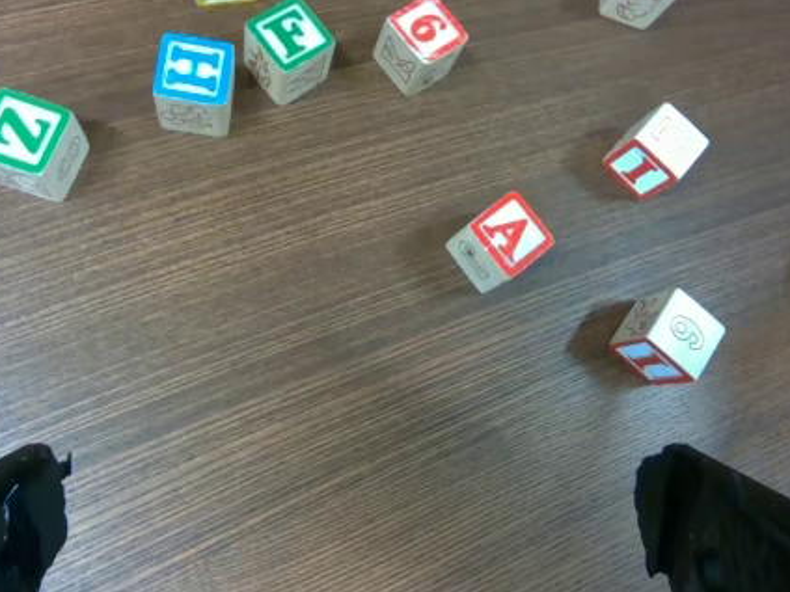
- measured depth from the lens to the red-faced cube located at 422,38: 27.2 cm
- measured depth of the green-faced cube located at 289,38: 25.8 cm
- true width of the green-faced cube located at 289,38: 3.9 cm
